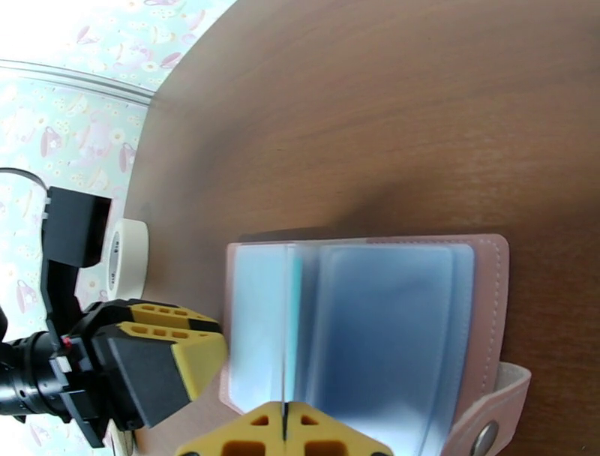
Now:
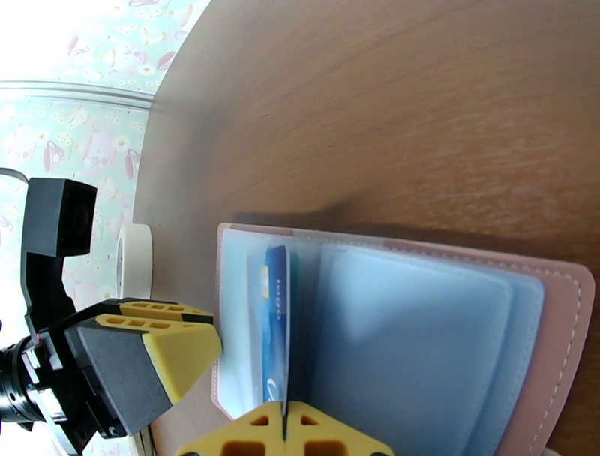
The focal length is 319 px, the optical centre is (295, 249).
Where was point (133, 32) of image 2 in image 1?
[144, 29]
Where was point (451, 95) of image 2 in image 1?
[434, 168]
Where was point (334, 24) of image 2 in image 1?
[349, 80]
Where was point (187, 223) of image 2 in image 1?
[190, 227]
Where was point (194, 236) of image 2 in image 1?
[198, 241]
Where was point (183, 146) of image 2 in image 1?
[189, 154]
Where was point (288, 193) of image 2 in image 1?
[296, 220]
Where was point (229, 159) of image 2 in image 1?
[239, 178]
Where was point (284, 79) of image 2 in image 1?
[299, 119]
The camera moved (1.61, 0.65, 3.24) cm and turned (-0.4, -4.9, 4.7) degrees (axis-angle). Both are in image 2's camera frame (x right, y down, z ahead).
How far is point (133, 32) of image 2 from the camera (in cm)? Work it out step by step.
Match in image 1: (144, 29)
Lens distortion: too large to triangulate
Estimated depth ≈ 37.1 cm
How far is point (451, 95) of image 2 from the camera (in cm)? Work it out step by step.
Match in image 1: (434, 168)
Lens distortion: too large to triangulate
Estimated depth ≈ 7.0 cm
